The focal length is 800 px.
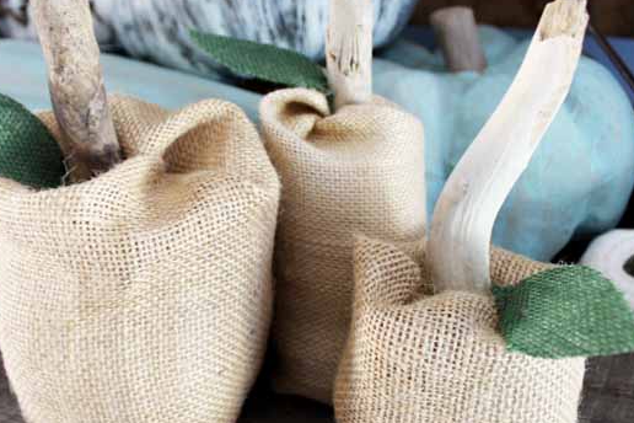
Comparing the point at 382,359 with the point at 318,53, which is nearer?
the point at 382,359

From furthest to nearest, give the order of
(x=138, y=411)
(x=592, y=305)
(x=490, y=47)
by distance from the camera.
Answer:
1. (x=490, y=47)
2. (x=138, y=411)
3. (x=592, y=305)

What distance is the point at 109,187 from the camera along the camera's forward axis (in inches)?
16.1

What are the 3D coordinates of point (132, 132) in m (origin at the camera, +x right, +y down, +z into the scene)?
(-0.11, -0.05, 0.48)

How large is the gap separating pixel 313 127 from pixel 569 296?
0.69 feet

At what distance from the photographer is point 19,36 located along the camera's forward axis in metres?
0.86

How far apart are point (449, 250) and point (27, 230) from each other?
0.74ft

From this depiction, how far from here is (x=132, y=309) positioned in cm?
43

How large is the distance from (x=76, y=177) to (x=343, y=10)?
0.64ft

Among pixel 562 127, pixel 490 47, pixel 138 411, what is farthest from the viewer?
pixel 490 47

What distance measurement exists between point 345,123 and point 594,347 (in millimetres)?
218

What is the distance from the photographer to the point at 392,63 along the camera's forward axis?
747mm

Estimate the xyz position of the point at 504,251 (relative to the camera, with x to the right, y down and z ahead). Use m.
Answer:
(0.11, 0.02, 0.47)

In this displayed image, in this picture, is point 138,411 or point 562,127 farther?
point 562,127

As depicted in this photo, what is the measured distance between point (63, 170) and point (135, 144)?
45 millimetres

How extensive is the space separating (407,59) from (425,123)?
0.16 m

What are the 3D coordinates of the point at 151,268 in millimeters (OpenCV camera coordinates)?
(-88, 30, 418)

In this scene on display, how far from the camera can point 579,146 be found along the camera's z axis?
26.1 inches

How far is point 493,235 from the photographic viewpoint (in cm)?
68

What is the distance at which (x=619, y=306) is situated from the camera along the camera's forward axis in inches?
14.7

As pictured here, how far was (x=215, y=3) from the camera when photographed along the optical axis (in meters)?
0.67

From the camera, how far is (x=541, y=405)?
404 millimetres
